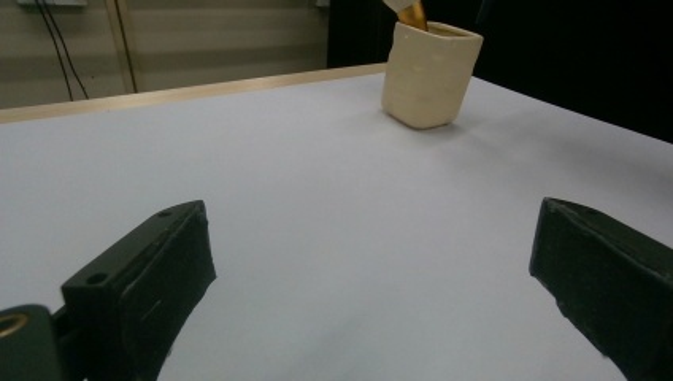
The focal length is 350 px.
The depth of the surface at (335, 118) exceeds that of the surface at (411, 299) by 209 millimeters.
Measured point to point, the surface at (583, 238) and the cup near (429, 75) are 337 millimeters apart.
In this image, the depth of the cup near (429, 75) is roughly 378 millimeters.
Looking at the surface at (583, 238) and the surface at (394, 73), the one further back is the surface at (394, 73).
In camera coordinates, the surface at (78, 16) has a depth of 1120 millimeters.
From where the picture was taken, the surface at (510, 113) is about 511 millimeters away.
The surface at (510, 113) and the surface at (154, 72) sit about 1352 millimeters from each other.
